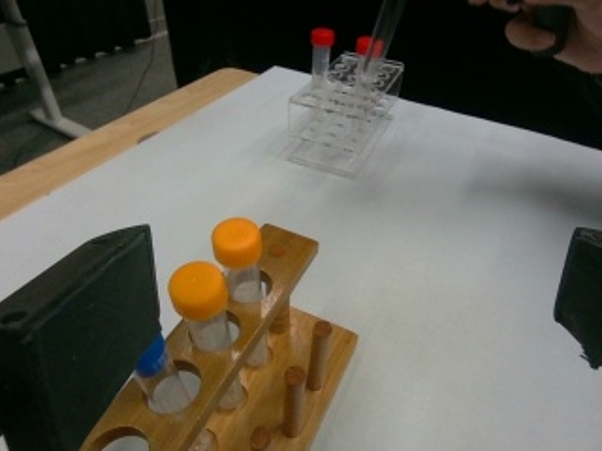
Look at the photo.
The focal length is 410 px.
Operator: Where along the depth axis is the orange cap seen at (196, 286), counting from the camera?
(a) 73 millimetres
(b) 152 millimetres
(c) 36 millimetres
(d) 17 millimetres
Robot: b
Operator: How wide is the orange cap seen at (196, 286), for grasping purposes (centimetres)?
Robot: 2.0 centimetres
